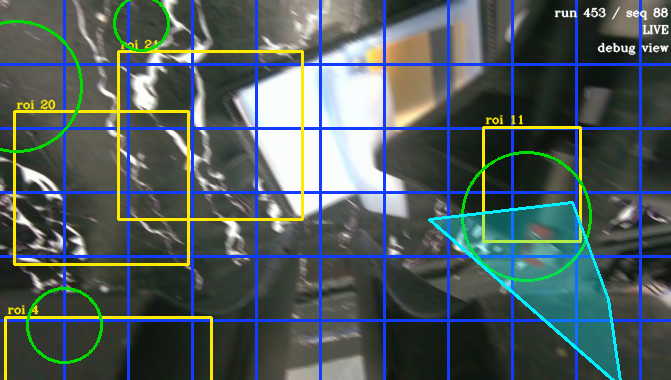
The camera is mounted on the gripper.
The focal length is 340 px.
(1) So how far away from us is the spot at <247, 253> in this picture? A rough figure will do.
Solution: 269mm
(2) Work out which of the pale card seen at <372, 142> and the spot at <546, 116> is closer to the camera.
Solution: the spot at <546, 116>
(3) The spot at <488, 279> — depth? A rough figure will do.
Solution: 366mm
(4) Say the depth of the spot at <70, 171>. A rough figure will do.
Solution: 200mm
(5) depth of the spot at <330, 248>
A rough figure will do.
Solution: 284mm
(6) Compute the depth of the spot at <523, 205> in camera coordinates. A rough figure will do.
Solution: 123mm
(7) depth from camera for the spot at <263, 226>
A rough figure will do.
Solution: 255mm
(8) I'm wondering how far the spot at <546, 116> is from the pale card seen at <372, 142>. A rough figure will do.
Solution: 91mm
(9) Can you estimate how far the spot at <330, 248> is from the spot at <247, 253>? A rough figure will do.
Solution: 67mm
